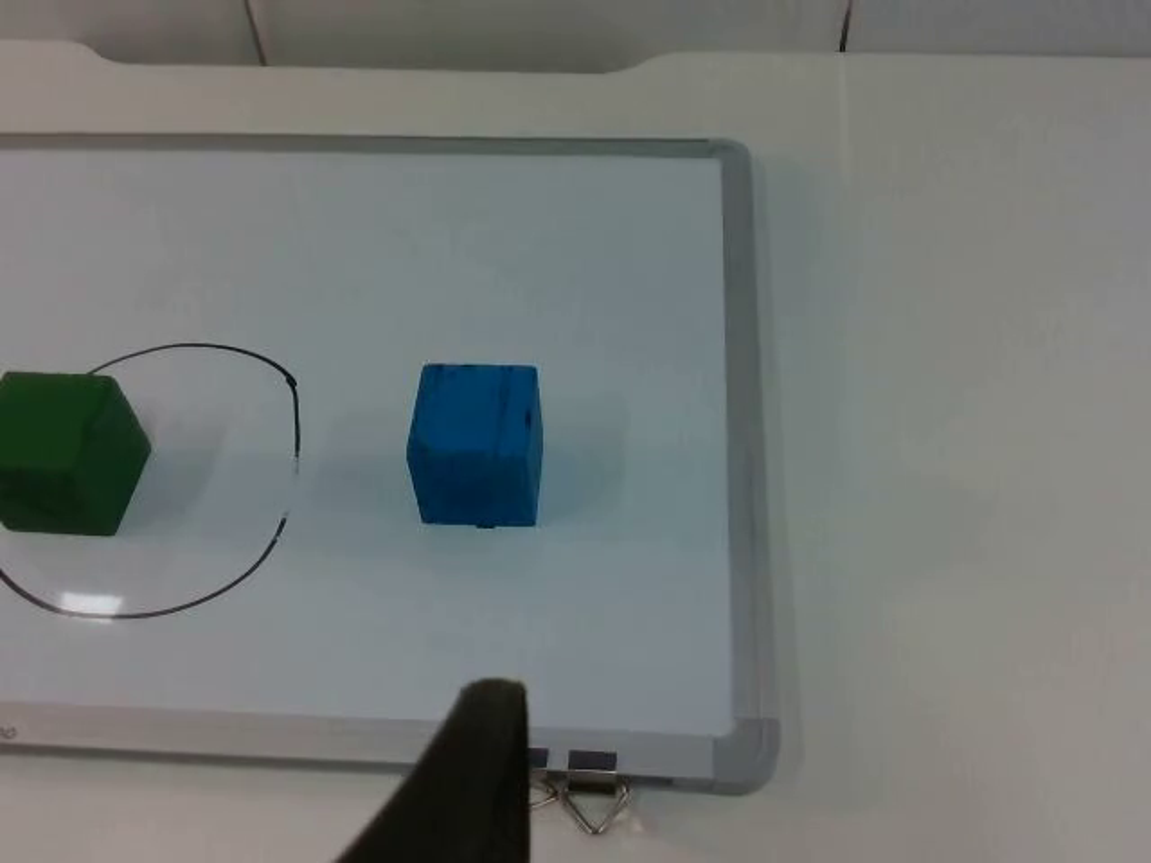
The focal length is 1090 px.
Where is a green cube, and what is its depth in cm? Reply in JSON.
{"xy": [74, 441], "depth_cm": 44.5}
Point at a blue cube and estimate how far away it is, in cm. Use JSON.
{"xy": [477, 423], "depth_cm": 43.8}
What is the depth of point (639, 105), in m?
0.677
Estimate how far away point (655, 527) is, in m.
0.466
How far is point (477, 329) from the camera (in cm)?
54.8
